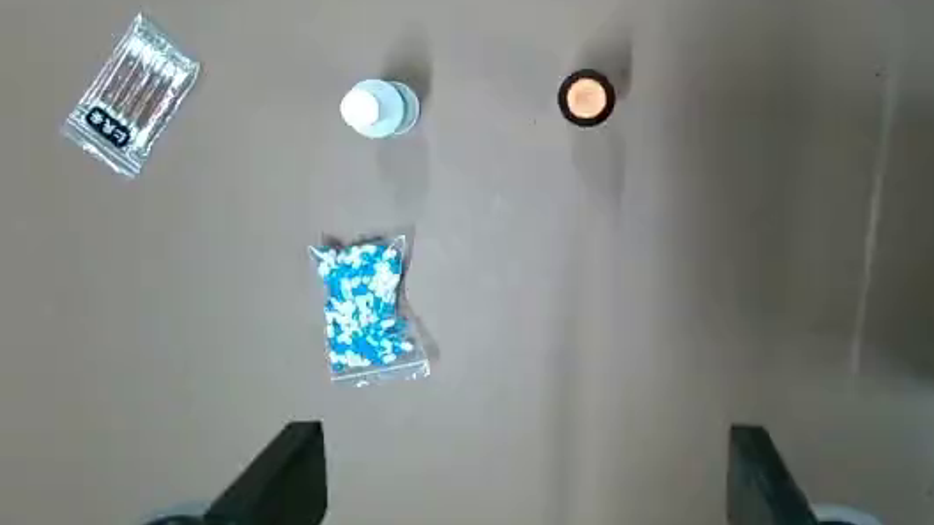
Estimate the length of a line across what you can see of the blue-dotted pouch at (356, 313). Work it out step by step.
True span ≈ 7.4 cm
Edge pixels: (325, 319), (406, 306)
Span in pixels = √((406 - 325)² + (319 - 306)²) = 82 px
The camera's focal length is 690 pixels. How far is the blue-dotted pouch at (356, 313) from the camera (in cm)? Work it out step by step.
Distance = focal length × true span / span in pixels = 690 × 7.4 / 82 = 62.3 cm
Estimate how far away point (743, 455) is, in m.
0.126
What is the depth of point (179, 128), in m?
0.611
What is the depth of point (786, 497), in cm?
11.0
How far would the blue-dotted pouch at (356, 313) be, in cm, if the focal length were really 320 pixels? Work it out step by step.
Distance = focal length × true span / span in pixels = 320 × 7.4 / 82 = 28.9 cm
